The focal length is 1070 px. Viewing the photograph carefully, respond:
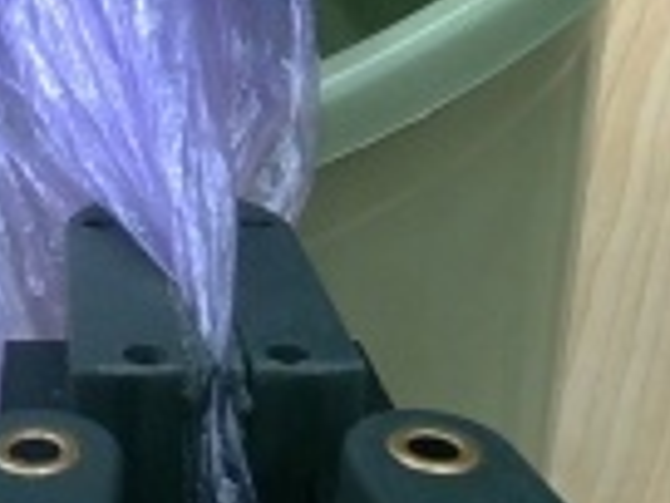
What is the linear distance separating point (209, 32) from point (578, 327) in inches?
10.76

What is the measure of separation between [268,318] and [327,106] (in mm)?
39

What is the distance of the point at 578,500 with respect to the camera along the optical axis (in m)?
0.319

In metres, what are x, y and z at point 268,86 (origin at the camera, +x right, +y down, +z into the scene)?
(-0.007, -0.017, 0.115)

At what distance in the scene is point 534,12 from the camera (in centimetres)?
14.6

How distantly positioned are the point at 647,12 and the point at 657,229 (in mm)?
140

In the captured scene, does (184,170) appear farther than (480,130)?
No

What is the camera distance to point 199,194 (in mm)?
101

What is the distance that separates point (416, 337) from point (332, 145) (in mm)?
63

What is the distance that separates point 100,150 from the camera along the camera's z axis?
0.105 meters

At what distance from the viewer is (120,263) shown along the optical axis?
95mm

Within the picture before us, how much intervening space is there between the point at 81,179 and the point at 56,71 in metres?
0.013

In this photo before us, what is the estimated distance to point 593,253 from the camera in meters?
0.392

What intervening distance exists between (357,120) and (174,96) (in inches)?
1.14

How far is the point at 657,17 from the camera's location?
0.496 metres

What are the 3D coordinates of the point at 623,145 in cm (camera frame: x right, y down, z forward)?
(10.3, -3.9, 43.4)

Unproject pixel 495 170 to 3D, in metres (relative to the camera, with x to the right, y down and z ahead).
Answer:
(0.023, -0.012, 0.175)

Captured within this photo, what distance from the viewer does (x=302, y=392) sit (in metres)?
0.082

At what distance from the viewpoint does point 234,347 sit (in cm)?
8.9
